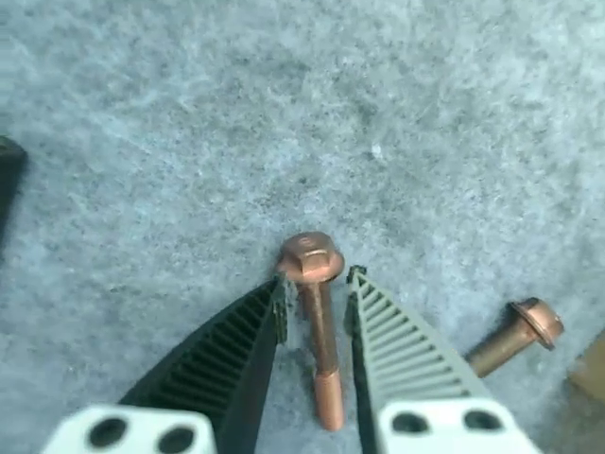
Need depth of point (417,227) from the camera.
Depth: 148 millimetres.
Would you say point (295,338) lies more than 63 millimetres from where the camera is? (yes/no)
yes
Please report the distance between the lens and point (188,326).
It's about 137 millimetres away.
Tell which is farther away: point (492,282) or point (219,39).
Point (492,282) lies farther out.
